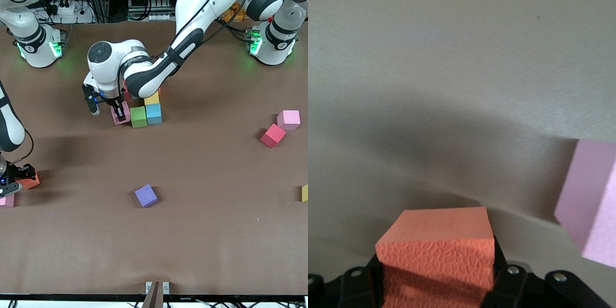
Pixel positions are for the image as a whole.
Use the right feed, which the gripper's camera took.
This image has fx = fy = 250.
Estimate the camera's range to the orange block @ 437,257. Answer in m.
0.118 m
Estimate the camera's range to the surface at 468,40. Answer in m.
0.178 m
Estimate the camera's range to the surface at 340,260. Answer in m.
0.206 m
